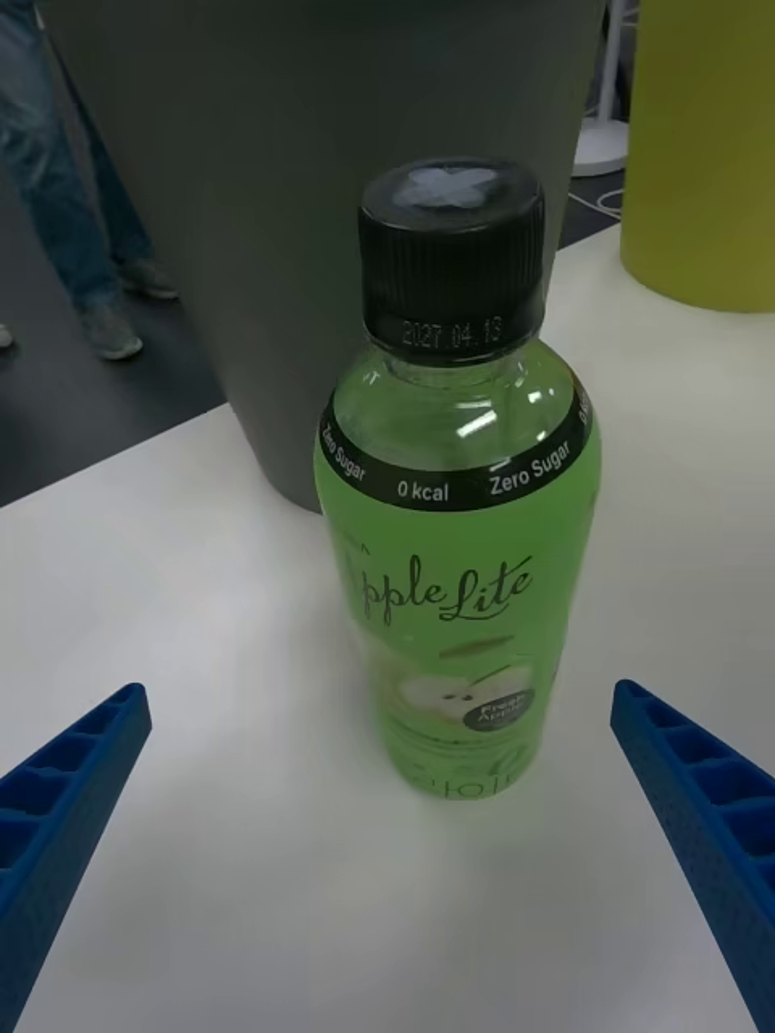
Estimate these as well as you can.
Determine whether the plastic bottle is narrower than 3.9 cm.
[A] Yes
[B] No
[B]
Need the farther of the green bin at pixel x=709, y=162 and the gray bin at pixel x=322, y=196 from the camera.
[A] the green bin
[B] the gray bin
[A]
